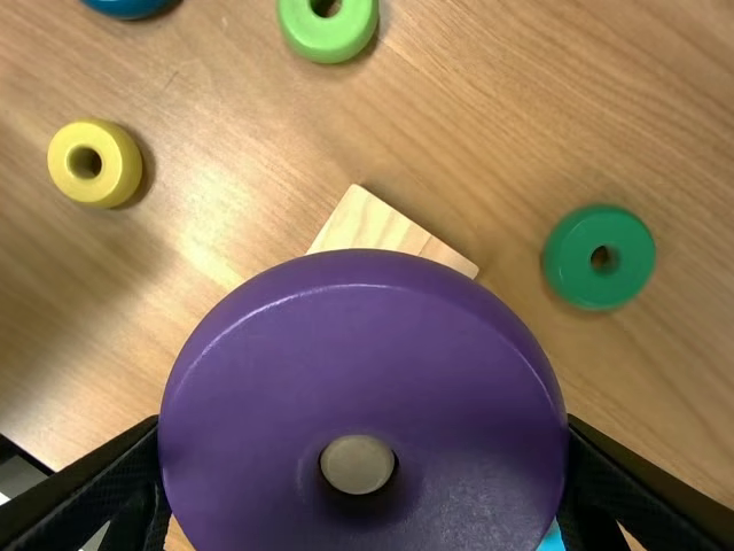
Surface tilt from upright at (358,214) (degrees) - 86 degrees
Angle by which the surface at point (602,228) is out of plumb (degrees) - 89 degrees
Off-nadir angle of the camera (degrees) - 9 degrees
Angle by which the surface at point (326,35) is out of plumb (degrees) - 86 degrees
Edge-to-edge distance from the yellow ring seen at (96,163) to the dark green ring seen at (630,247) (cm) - 23.0 centimeters
